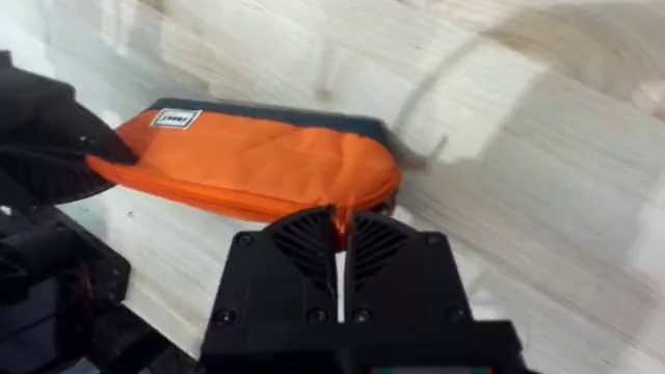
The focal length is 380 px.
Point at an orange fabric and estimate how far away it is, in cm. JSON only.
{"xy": [253, 169], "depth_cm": 24.8}
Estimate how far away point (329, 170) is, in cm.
23.8
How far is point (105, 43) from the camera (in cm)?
37.4
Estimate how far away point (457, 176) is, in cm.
28.4
